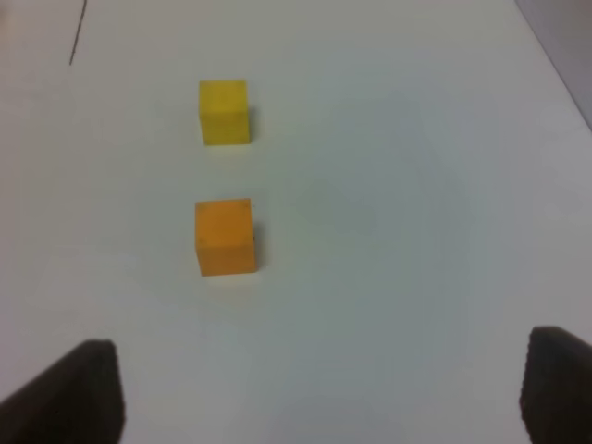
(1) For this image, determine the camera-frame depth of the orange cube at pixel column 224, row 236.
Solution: Roughly 383 millimetres.
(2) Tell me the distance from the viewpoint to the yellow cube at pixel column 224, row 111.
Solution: Roughly 461 millimetres.
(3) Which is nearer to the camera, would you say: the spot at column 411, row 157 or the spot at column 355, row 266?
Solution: The spot at column 355, row 266.
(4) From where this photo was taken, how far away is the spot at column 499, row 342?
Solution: Roughly 389 millimetres.
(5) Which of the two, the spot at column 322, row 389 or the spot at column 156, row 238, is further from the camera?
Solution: The spot at column 156, row 238.
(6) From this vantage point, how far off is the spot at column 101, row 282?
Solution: Roughly 407 millimetres.
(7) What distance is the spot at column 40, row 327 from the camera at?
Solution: Roughly 382 millimetres.
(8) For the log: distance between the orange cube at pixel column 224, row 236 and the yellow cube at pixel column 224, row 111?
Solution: Roughly 127 millimetres.
